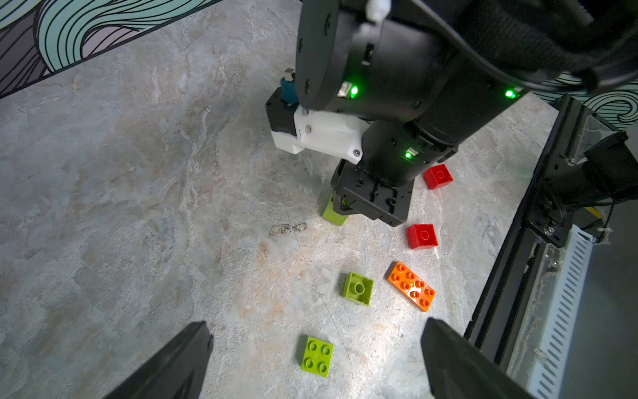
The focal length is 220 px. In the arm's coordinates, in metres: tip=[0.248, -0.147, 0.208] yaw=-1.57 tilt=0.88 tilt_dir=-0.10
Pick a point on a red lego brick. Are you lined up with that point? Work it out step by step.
Red lego brick: at (422, 237)
Spot straight below the gripper: (294, 313)
Gap right in the picture ~ 0.181 m
Gap up in the picture ~ 0.094 m
Picture right, in the arm's axes = (cos(yaw), sin(yaw)) = (cos(-1.57), sin(-1.57)) = (0.001, -1.000)
Picture up, in the arm's axes = (-sin(yaw), cos(yaw)) = (1.000, 0.001)
Move = gap right * picture right + gap up * picture up = 0.181 * (0.001, -1.000) + 0.094 * (1.000, 0.001) = (0.094, -0.181) m
New position = tip + move = (0.248, -0.147) + (0.094, -0.181) = (0.342, -0.328) m
Distance to move = sqrt(0.094**2 + (-0.181)**2) = 0.204 m
Lined up (within 0.02 m)? 0.204 >= 0.02, so no
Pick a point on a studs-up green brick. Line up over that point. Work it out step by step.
Studs-up green brick: at (317, 356)
Spot straight below the gripper: (294, 313)
Gap right in the picture ~ 0.028 m
Gap up in the picture ~ -0.044 m
Picture right, in the arm's axes = (cos(yaw), sin(yaw)) = (cos(-1.57), sin(-1.57)) = (0.001, -1.000)
Picture up, in the arm's axes = (-sin(yaw), cos(yaw)) = (1.000, 0.001)
Move = gap right * picture right + gap up * picture up = 0.028 * (0.001, -1.000) + (-0.044) * (1.000, 0.001) = (-0.044, -0.028) m
New position = tip + move = (0.248, -0.147) + (-0.044, -0.028) = (0.204, -0.175) m
Distance to move = sqrt((-0.044)**2 + (-0.028)**2) = 0.052 m
Already lined up (within 0.02 m)? 0.052 >= 0.02, so no
